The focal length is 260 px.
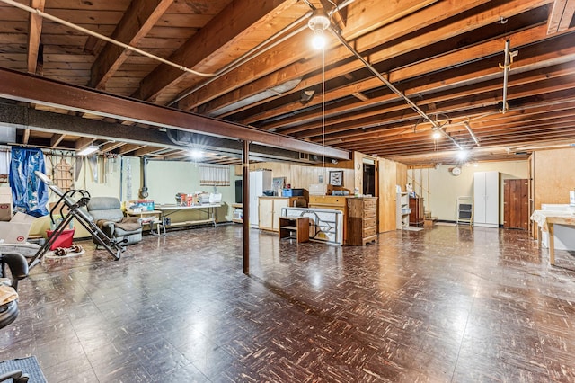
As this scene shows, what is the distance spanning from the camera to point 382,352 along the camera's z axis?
1968 millimetres

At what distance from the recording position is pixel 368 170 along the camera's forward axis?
8.55m

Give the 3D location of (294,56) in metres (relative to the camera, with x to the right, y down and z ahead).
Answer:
(0.05, -1.07, 2.05)

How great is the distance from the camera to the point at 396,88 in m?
2.83

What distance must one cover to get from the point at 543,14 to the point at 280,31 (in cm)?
178

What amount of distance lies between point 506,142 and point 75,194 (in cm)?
1052

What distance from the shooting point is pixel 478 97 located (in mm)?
3156

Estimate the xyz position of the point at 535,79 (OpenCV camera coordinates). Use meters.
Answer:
(2.35, -1.06, 2.45)

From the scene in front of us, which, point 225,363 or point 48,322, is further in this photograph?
point 48,322

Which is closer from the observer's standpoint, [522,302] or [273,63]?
[273,63]

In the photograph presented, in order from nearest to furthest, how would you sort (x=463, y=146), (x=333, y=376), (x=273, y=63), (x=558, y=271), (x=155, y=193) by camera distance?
1. (x=333, y=376)
2. (x=273, y=63)
3. (x=558, y=271)
4. (x=463, y=146)
5. (x=155, y=193)

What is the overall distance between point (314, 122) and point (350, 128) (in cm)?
62

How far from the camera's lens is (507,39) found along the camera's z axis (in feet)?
6.21

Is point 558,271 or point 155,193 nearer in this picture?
point 558,271

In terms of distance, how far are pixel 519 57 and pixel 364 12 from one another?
156 cm

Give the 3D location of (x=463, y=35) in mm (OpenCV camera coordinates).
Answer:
(1399, -1241, 2059)

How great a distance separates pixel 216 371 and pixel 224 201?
26.2 feet

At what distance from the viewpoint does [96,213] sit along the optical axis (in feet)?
19.4

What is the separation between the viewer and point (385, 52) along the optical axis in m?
2.07

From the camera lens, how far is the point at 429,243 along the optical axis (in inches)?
239

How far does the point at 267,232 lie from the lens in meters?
7.86

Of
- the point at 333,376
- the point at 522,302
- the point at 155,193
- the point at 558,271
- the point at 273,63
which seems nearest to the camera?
the point at 333,376

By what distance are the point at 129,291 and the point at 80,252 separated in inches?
112
